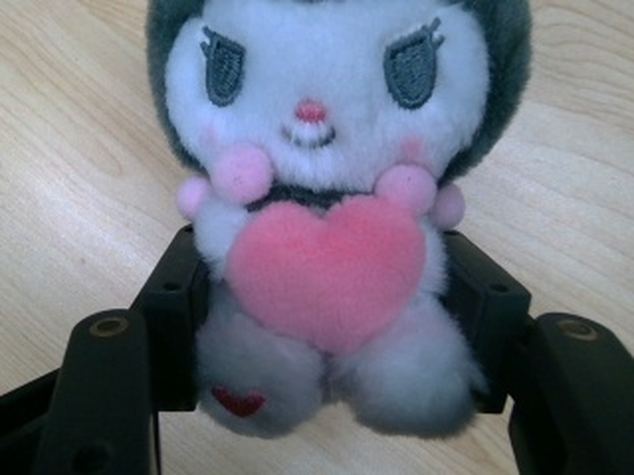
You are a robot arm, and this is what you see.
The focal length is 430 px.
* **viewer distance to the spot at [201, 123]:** 6.4 centimetres
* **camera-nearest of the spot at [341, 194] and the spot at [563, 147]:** the spot at [341, 194]
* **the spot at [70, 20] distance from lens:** 17.4 centimetres
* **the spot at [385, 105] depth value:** 6.0 centimetres
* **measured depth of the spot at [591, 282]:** 17.9 centimetres
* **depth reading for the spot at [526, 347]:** 7.3 centimetres
